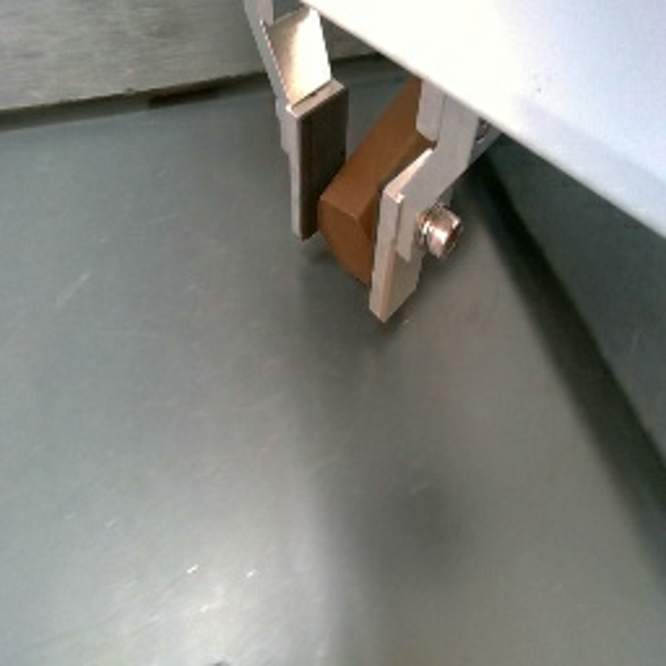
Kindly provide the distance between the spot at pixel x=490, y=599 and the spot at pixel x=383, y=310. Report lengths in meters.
0.069 m
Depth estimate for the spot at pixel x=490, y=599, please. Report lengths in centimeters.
10.7 cm
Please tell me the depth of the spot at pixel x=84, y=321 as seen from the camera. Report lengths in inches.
5.9 in
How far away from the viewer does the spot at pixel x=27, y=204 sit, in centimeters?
18.1 cm
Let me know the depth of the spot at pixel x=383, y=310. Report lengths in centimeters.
13.4 cm
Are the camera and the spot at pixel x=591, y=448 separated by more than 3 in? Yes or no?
yes
